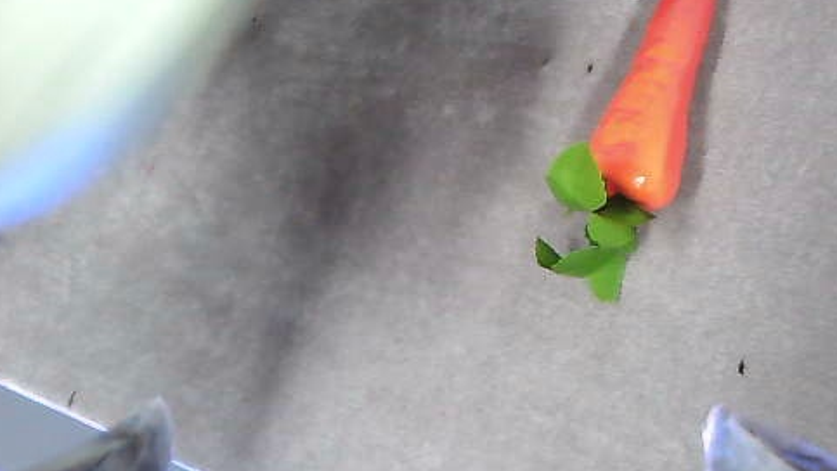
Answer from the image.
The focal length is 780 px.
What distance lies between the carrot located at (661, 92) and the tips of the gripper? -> 9.9 inches, roughly.
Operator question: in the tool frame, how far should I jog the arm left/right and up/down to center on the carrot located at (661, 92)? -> It's 3.7 inches right and 1.0 inches up in the gripper's frame.
